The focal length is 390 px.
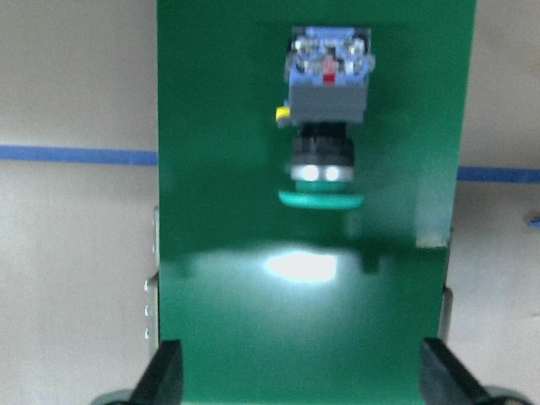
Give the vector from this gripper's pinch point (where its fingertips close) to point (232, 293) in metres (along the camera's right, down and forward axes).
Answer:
(-0.033, -0.011, 0.043)

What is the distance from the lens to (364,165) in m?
0.192

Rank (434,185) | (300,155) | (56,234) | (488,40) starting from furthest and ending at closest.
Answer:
(56,234), (488,40), (434,185), (300,155)

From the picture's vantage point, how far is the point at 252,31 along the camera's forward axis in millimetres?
182

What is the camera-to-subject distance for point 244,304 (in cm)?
20.4

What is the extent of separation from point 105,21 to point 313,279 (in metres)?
0.209

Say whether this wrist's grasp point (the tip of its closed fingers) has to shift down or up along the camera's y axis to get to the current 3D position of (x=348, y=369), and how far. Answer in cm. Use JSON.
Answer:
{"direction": "down", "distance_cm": 3.2}

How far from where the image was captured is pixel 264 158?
0.630 ft

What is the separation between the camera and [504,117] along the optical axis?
26.2cm

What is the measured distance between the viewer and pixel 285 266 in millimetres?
200

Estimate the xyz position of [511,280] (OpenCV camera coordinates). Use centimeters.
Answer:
(17.2, 5.7, 28.1)

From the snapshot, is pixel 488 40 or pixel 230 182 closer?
pixel 230 182

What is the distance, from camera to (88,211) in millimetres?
272

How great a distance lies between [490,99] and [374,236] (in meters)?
0.142

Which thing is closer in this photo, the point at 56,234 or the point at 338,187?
the point at 338,187

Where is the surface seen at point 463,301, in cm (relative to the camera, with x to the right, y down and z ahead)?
(13.8, 7.3, 28.4)

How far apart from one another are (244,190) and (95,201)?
0.436 feet

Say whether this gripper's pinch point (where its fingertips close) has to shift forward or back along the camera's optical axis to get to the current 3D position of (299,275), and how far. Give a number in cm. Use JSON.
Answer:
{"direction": "forward", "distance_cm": 4.1}

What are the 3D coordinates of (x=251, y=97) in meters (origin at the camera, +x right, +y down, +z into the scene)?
(-0.011, -0.050, 0.187)

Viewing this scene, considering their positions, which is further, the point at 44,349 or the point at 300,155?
the point at 44,349

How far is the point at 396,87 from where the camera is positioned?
186 millimetres

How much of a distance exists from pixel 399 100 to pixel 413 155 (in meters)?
0.027

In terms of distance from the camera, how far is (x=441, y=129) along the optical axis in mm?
189

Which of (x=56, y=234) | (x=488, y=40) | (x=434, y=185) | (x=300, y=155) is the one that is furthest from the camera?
(x=56, y=234)

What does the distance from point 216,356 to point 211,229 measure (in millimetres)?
70

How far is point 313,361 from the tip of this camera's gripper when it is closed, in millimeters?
58

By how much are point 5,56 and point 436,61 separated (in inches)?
10.40
